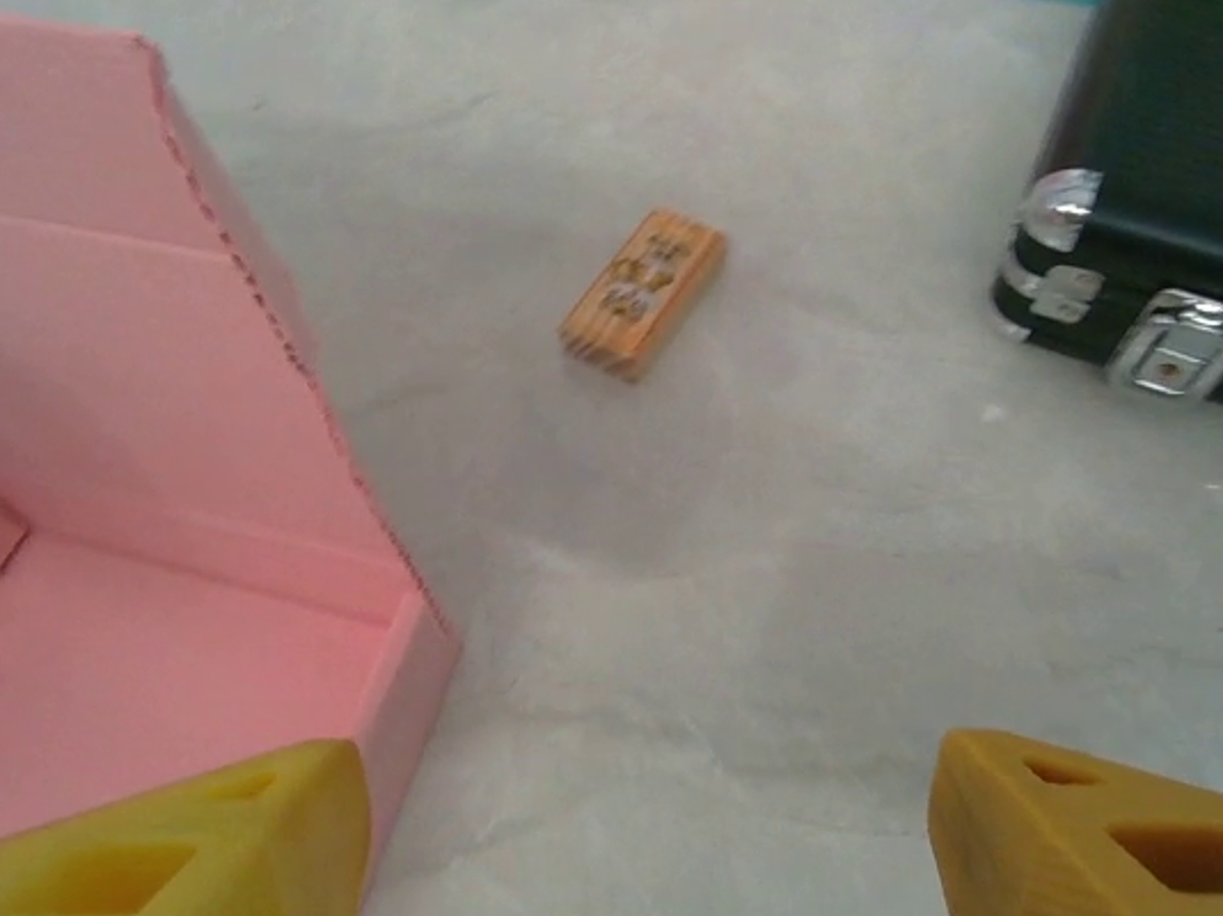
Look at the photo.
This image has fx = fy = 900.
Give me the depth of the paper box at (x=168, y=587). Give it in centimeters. 26.8 centimeters.
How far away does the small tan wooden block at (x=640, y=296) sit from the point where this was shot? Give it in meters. 0.293 meters.
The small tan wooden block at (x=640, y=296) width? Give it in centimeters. 3.0 centimeters.
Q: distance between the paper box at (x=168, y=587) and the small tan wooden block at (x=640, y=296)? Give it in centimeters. 17.0 centimeters.
